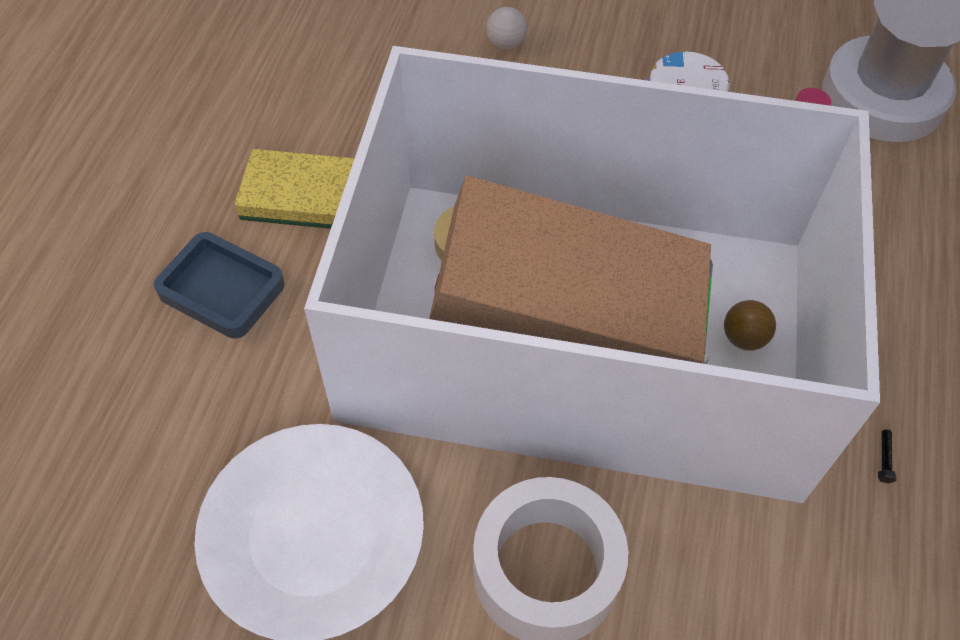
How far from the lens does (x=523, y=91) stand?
80.0cm

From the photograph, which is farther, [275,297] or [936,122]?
[936,122]

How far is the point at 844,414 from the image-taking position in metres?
0.643

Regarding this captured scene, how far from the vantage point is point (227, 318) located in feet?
2.787

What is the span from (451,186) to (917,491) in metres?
0.478

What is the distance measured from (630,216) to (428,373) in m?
0.303

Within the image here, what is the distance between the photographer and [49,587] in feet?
2.378

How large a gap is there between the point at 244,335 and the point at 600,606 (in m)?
0.381

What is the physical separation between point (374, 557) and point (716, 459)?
0.267 meters

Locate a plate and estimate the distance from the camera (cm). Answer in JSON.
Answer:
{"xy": [309, 533], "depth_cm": 74.5}

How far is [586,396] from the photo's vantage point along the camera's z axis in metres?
0.687

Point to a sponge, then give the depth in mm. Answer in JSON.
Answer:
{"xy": [292, 188], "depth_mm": 901}

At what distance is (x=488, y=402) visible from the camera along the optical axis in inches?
28.41

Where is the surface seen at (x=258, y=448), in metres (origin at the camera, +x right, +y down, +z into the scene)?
(-0.174, 0.101, 0.767)

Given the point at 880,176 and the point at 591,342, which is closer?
the point at 591,342

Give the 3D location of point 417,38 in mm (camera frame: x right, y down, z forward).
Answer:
(-67, -302, 1046)

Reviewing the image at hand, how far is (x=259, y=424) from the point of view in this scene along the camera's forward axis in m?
0.798

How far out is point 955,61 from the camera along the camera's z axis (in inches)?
40.74

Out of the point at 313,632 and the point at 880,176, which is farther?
the point at 880,176
